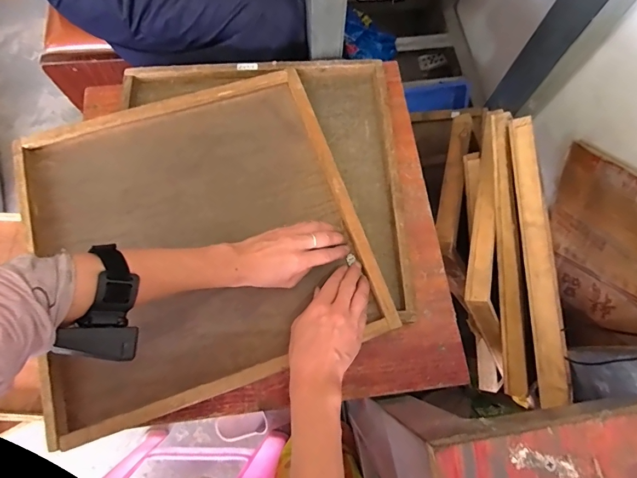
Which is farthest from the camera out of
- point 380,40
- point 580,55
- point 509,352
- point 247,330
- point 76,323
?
point 380,40

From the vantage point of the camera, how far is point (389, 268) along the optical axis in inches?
19.63

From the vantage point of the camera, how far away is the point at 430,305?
1.593 feet

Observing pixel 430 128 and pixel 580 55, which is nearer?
pixel 580 55

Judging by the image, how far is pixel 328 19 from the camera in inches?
20.81

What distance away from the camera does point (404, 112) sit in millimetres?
575

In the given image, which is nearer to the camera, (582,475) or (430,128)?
(582,475)

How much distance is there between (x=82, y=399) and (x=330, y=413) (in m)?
0.282

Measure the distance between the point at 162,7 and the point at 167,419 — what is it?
0.608 m

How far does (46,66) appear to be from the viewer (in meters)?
0.732

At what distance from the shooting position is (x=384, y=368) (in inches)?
17.98

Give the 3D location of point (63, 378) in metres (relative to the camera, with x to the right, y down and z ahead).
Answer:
(-0.282, 0.155, 0.411)

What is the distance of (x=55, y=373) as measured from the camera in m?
0.409

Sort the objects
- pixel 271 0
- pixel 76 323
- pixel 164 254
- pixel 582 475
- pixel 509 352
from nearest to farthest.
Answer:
1. pixel 582 475
2. pixel 76 323
3. pixel 164 254
4. pixel 509 352
5. pixel 271 0

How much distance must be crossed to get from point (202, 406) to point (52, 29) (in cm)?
79.9

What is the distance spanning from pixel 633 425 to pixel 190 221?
1.577 feet

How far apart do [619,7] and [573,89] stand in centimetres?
17.5

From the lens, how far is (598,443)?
23.5 centimetres

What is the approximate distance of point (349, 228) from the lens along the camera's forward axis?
1.545ft

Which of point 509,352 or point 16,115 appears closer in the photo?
point 509,352

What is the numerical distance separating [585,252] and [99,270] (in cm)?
83.3

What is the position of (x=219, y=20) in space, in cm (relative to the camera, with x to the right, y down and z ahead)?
(-16.0, -35.2, 59.7)

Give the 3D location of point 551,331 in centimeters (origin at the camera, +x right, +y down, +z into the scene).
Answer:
(28.2, 11.1, 44.7)
